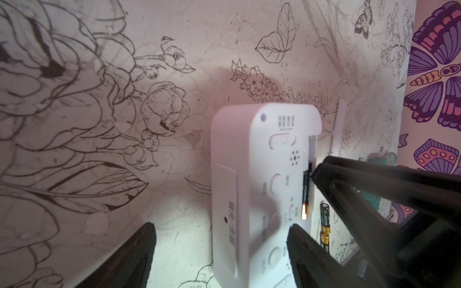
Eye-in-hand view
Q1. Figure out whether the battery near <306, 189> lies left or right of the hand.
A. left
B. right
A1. B

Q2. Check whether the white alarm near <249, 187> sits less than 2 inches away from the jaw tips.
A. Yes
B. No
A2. A

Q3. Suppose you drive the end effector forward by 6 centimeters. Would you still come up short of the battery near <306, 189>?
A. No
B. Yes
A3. A

